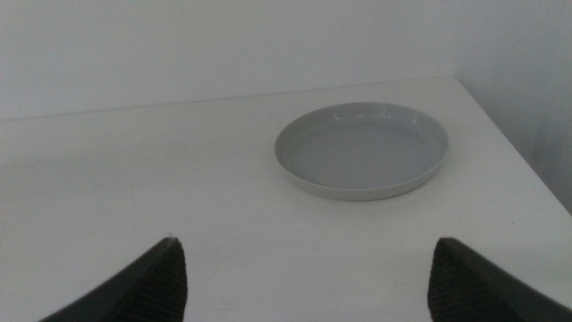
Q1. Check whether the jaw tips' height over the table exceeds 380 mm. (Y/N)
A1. N

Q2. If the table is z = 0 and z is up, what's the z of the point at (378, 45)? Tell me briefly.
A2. It's 56 mm up.

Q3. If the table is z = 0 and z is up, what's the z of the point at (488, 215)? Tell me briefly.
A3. Its height is 0 mm.

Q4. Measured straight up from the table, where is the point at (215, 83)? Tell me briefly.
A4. Its height is 18 mm.

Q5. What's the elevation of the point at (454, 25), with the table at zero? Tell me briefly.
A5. Its height is 75 mm.

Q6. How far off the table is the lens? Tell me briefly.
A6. It's 251 mm up.

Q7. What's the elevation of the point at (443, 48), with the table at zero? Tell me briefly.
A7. It's 44 mm up.

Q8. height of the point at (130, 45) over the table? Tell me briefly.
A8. Its height is 86 mm.

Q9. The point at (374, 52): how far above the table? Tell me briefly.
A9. Its height is 47 mm.

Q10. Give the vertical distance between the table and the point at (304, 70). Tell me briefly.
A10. Its height is 28 mm.

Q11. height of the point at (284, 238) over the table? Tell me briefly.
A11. It's 0 mm up.

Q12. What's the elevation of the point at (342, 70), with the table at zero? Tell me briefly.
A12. Its height is 23 mm.

